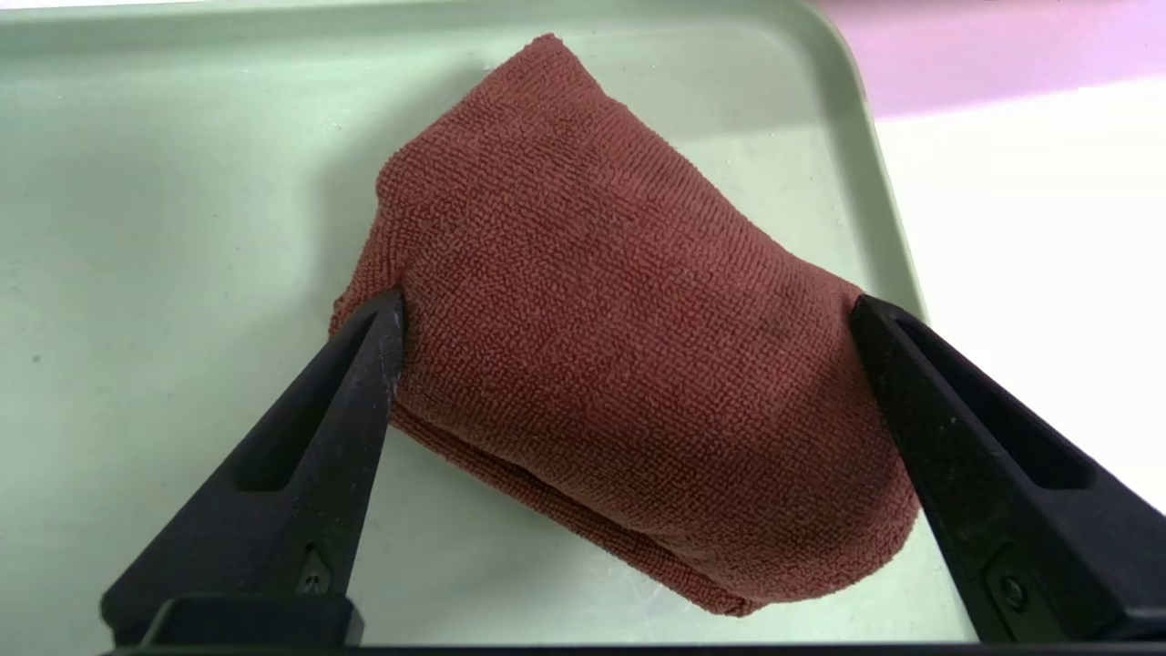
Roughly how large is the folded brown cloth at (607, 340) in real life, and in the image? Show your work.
Real span ≈ 12.5 cm
Edges: (389, 159), (881, 567)
Span in pixels = √((881 - 389)² + (567 - 159)²) = 639 px
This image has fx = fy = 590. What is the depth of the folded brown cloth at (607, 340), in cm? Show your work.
Depth = focal length × real span / span in pixels = 590 × 12.5 / 639 = 11.5 cm
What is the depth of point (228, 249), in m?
0.14
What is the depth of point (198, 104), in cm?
13.9
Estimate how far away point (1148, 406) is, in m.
0.22
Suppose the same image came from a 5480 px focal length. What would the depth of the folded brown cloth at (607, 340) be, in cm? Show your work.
Depth = focal length × real span / span in pixels = 5480 × 12.5 / 639 = 107.2 cm
